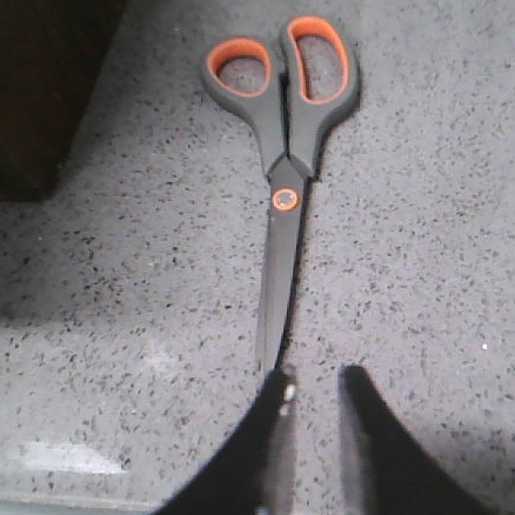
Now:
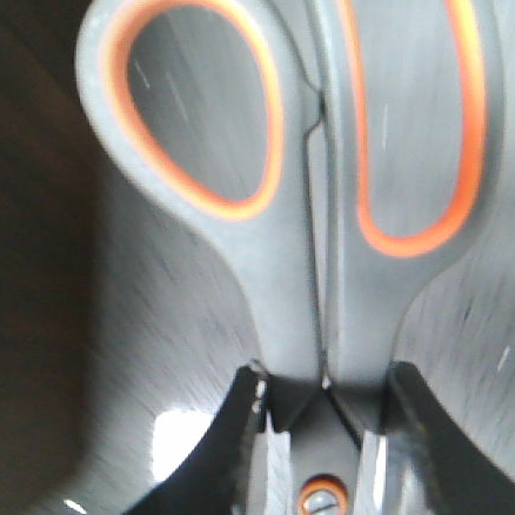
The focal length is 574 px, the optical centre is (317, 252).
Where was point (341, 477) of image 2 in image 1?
moved
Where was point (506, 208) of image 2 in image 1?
[474, 4]
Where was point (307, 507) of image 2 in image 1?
moved
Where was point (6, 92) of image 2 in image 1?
out of view
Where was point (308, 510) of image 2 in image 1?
moved
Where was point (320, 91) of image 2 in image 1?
moved
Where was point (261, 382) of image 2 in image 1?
on the gripper
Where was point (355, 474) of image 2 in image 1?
moved
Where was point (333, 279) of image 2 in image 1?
moved
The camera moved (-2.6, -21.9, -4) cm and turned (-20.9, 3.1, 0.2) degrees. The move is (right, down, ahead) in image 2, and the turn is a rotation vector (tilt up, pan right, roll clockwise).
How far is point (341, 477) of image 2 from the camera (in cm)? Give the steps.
Same point in image 1: it moved, so can't triangulate
Estimated depth: about 11.9 cm
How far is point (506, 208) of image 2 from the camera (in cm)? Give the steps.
Same point in image 1: (474, 4)
Lens distortion: small
Without the rotation = (474, 4) rotated by (20.9, -3.1, -0.2) degrees = (478, -301)
Shift in y = -301 - 208 = -509 px
Pixels from centre = -301 - 252 = -553 px
Depth = (focal length * move down - pixels from centre * move ahead) / shift = (574 * (-21.9) - (-553) * (-4)) / (-509) = (-12570.6 - 2212) / (-509) = -14782.6 / (-509) = 29.0 cm
